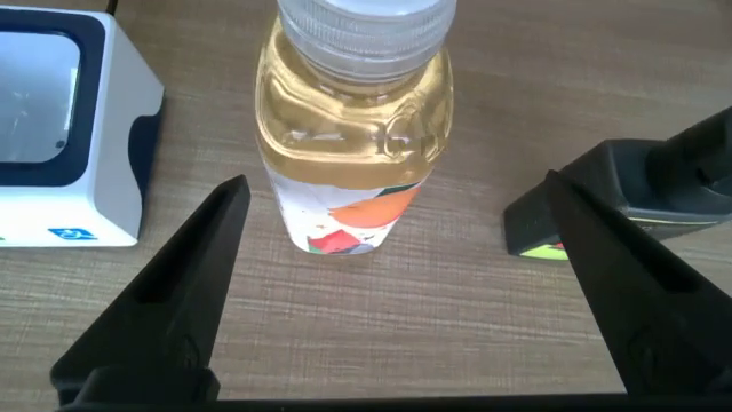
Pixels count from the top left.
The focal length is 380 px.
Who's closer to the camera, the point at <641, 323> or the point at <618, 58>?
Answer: The point at <641, 323>
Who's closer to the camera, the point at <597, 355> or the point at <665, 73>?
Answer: The point at <597, 355>
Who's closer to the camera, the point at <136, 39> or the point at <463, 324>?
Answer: The point at <463, 324>
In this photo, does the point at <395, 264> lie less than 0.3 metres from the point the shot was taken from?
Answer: Yes
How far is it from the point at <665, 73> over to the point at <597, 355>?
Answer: Approximately 0.246 metres
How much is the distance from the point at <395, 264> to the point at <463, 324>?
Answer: Approximately 0.054 metres
